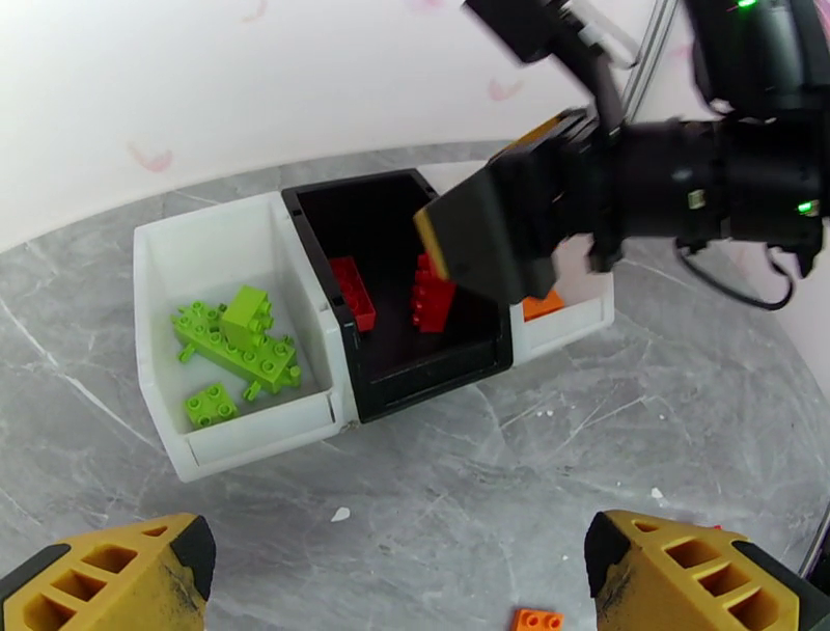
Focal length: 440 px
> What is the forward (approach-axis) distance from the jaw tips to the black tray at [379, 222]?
Around 0.323 m forward.
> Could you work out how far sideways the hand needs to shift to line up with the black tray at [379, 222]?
0.021 m left, more or less.
